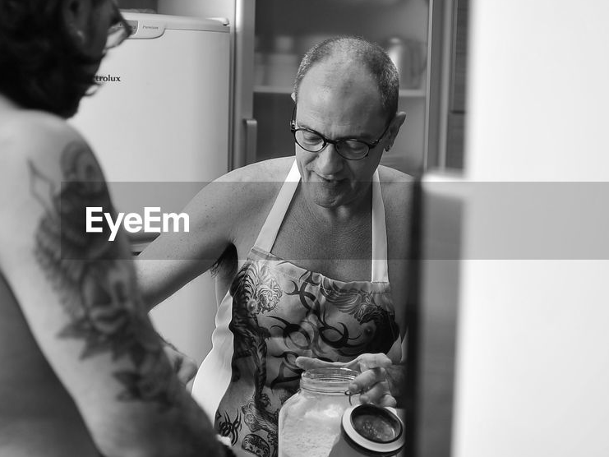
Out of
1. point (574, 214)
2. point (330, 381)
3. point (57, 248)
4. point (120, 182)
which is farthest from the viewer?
point (120, 182)

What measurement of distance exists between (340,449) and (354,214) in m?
0.76

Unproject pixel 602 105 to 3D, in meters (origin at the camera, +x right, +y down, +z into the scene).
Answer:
(0.11, -0.05, 0.38)

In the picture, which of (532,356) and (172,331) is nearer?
(532,356)

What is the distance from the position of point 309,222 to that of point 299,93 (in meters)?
0.26

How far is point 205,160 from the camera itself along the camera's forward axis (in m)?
2.58

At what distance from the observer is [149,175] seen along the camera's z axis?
250 cm

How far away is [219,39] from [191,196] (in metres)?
0.43

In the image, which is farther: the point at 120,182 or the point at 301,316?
the point at 120,182

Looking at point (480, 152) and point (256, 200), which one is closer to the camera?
point (480, 152)

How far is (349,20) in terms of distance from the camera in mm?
3021

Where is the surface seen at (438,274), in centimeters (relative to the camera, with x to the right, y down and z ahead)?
(6, 2, 44)

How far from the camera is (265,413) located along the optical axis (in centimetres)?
163

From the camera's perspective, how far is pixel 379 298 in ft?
5.64

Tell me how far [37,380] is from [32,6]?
1.19 feet

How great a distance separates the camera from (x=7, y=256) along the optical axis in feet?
2.71

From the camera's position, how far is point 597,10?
0.38 meters

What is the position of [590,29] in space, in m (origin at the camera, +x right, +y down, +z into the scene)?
(0.11, -0.08, 0.39)

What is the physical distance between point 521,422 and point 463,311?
5 centimetres

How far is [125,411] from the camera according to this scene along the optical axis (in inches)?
33.9

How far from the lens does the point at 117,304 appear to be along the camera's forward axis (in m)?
0.87

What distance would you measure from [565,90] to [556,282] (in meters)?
0.08

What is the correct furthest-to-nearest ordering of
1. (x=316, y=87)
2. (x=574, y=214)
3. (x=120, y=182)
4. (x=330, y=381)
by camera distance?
1. (x=120, y=182)
2. (x=316, y=87)
3. (x=330, y=381)
4. (x=574, y=214)
